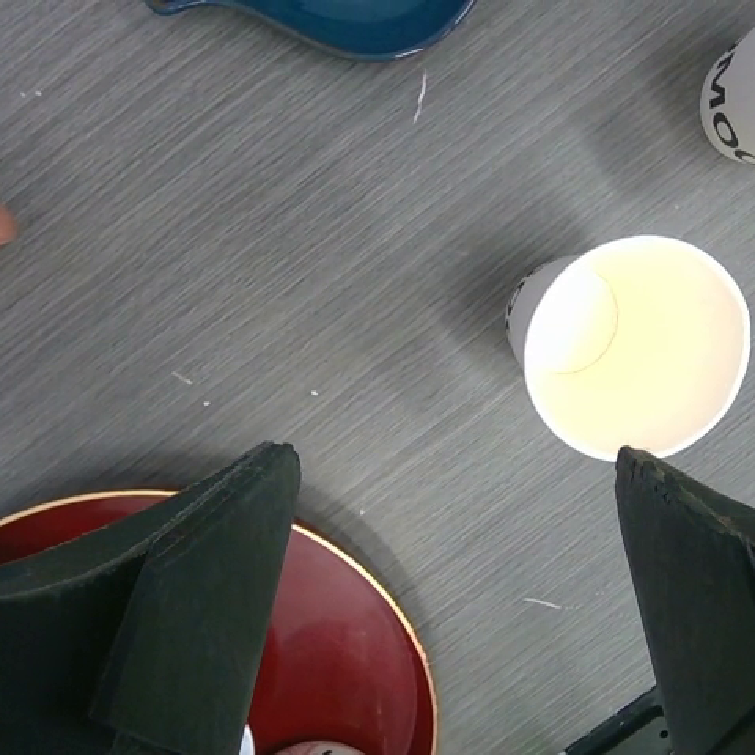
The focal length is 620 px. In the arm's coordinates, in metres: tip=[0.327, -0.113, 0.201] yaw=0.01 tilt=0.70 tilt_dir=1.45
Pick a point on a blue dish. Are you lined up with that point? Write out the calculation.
Blue dish: pixel (367, 30)
Where the gripper would land if lowered straight down: (418, 351)
Error right in the picture ≈ -0.023 m
Error up in the picture ≈ 0.148 m
Picture right, in the arm's axes = (cos(yaw), sin(yaw)) = (cos(0.01), sin(0.01)) = (1.000, 0.010)
Picture up, in the arm's axes = (-sin(yaw), cos(yaw)) = (-0.010, 1.000)
Move = error right × picture right + error up × picture up = -0.023 × (1.000, 0.010) + 0.148 × (-0.010, 1.000) = (-0.024, 0.148) m
New position = tip + move = (0.327, -0.113) + (-0.024, 0.148) = (0.303, 0.035) m
Distance to move = √((-0.024)² + 0.148²) = 0.150 m
Lined up (within 0.02 m)? 0.150 ≥ 0.02, so no
